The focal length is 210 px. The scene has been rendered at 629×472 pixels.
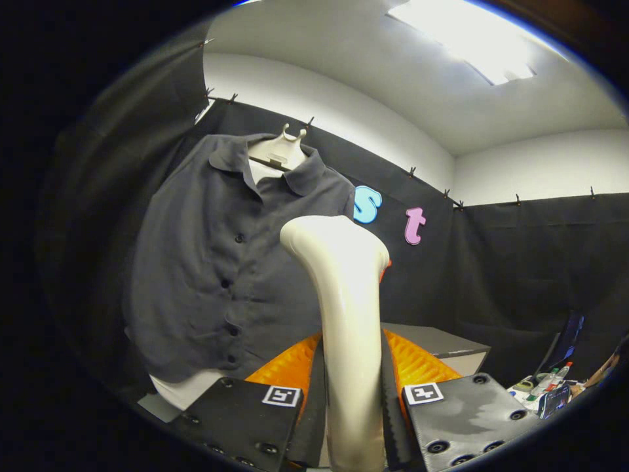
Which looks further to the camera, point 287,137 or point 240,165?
point 287,137

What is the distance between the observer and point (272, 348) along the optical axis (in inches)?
14.19

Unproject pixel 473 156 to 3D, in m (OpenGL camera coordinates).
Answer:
(1.892, 1.187, -1.946)

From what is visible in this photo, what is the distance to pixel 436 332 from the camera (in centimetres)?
62.6

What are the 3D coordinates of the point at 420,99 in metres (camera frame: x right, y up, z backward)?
(1.042, 1.753, -1.672)

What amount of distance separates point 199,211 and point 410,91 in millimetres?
2441

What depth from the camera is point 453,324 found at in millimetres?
1084

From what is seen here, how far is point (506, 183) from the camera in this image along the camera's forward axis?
56.95 inches

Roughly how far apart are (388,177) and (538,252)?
1.102 metres

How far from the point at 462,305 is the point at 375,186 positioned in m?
1.064

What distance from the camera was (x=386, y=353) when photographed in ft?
0.314

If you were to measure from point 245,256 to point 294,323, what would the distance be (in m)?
0.170

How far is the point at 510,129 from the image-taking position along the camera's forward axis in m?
1.288

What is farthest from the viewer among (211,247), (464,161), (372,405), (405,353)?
(464,161)

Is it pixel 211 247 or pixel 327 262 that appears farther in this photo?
pixel 211 247

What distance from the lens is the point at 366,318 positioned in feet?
0.353

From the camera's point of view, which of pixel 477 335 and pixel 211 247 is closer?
pixel 211 247

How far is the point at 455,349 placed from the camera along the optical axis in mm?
416

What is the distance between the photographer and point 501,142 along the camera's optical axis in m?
1.550

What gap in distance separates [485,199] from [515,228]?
3.275ft

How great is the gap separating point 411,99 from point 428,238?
1852mm

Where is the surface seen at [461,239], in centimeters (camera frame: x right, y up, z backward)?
(102.8, -2.0, -126.0)

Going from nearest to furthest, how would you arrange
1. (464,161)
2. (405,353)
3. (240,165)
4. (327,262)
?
(405,353) < (327,262) < (240,165) < (464,161)
